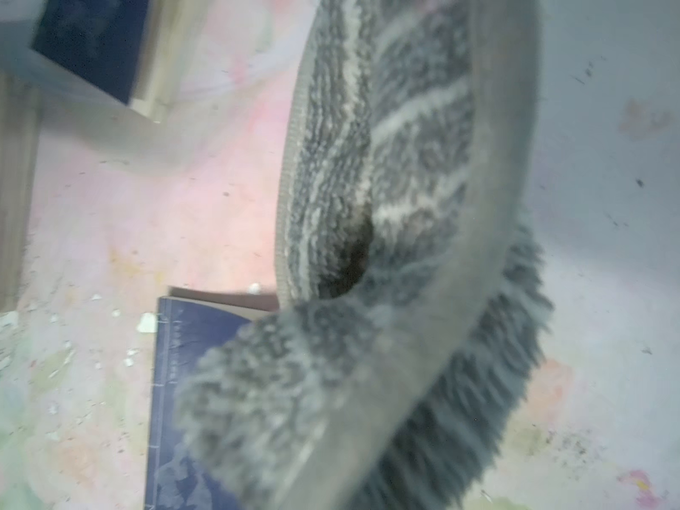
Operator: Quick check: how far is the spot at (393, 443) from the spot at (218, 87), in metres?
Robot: Roughly 0.259m.
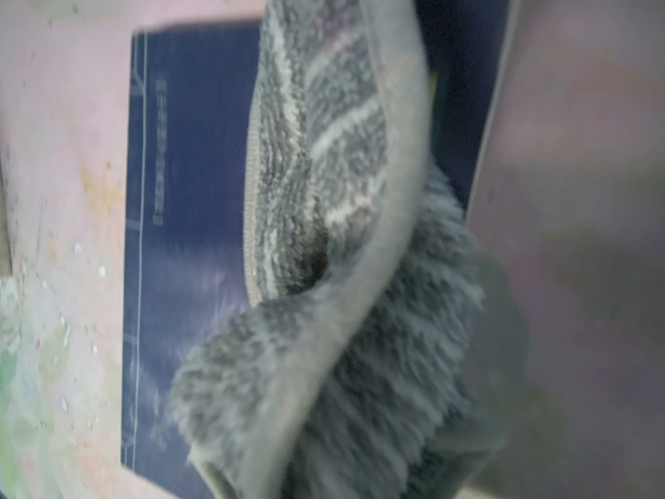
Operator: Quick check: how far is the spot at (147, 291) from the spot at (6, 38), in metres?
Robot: Roughly 0.165m.
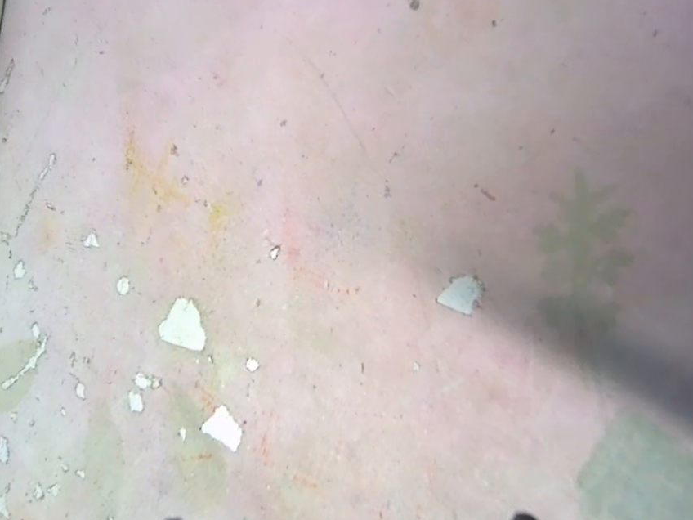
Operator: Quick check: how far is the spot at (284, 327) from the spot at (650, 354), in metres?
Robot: Roughly 0.099m.
